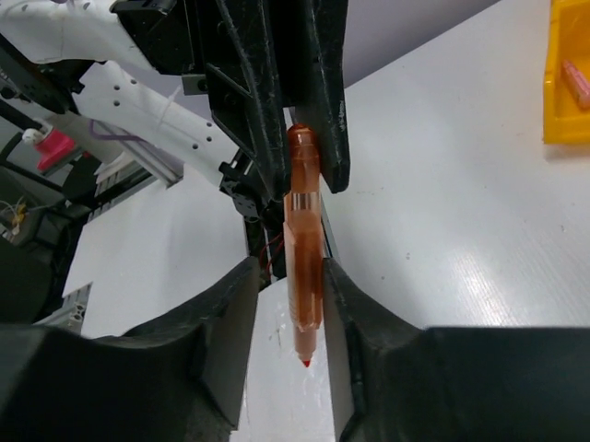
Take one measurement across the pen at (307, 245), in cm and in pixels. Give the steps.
Physical size ~ 1.5 cm
Endpoints: (285, 245), (322, 245)
Size in the image = 322 - 285 = 37 px
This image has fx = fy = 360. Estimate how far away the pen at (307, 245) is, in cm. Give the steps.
Distance from the camera = focal length * physical size / size in the image = 360 * 1.5 / 37 = 14.6 cm
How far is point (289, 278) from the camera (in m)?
0.15
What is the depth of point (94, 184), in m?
1.50
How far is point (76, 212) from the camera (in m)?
2.55
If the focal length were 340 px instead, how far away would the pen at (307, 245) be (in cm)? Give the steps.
Distance from the camera = focal length * physical size / size in the image = 340 * 1.5 / 37 = 13.8 cm
